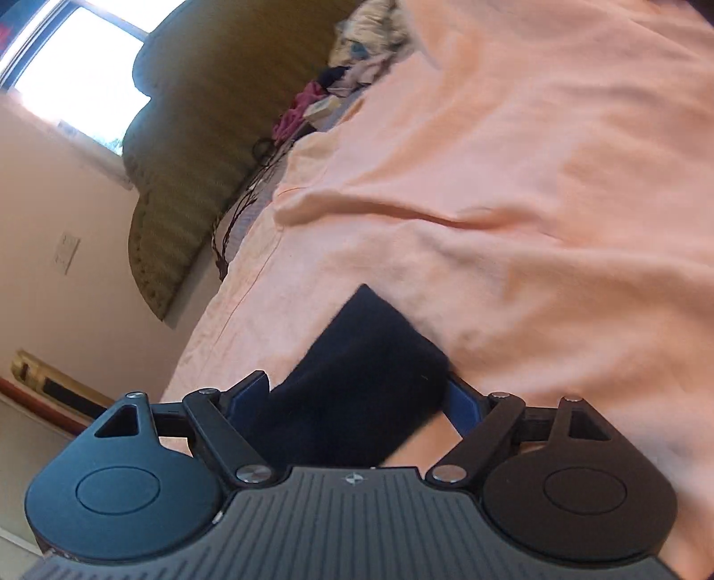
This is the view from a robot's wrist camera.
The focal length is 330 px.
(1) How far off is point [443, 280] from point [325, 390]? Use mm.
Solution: 79 mm
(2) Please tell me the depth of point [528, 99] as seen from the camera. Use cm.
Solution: 15.6 cm
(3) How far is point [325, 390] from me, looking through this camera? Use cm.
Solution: 16.3 cm
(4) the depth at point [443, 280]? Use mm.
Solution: 150 mm
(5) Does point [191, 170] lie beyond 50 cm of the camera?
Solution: yes
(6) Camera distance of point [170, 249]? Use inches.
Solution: 43.6 in
